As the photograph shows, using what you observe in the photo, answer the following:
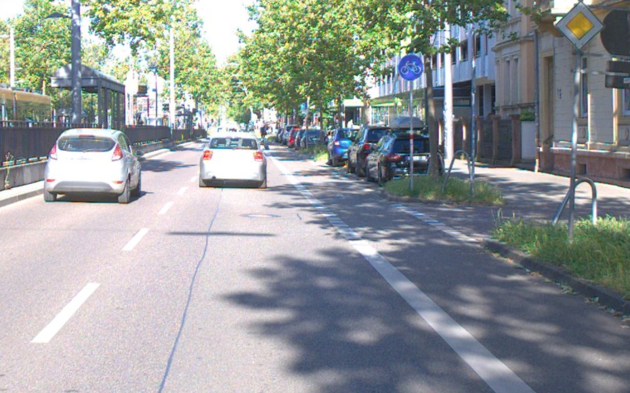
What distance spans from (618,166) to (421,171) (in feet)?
18.9

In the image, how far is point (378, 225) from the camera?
17742 millimetres

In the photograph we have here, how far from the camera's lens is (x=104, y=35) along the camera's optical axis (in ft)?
189

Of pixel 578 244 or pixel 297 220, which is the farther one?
pixel 297 220

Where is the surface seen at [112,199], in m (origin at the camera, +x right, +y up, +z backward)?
(-4.06, -0.07, -21.75)

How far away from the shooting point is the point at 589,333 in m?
8.67

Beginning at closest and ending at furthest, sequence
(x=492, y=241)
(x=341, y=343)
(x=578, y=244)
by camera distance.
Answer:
1. (x=341, y=343)
2. (x=578, y=244)
3. (x=492, y=241)

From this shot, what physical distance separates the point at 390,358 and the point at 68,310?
298 cm

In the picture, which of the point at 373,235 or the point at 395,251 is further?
the point at 373,235

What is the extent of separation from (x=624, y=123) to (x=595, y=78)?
250 centimetres

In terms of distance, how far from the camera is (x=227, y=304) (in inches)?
378

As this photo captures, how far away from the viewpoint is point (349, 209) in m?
20.7

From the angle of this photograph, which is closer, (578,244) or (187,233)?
(578,244)

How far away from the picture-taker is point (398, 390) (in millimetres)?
6670

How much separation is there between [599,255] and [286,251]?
3978 mm

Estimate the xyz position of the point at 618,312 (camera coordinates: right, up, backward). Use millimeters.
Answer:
(2661, -969, -9812)

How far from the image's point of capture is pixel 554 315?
31.3 feet

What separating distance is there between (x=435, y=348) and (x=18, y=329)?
3.14 m

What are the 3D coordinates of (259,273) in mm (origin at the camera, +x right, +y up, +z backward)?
(-602, -786, -11798)

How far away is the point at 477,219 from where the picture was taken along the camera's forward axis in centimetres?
1933

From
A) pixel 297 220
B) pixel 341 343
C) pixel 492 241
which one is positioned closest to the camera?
pixel 341 343

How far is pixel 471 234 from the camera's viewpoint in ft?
54.9

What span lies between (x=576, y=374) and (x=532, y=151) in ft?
109
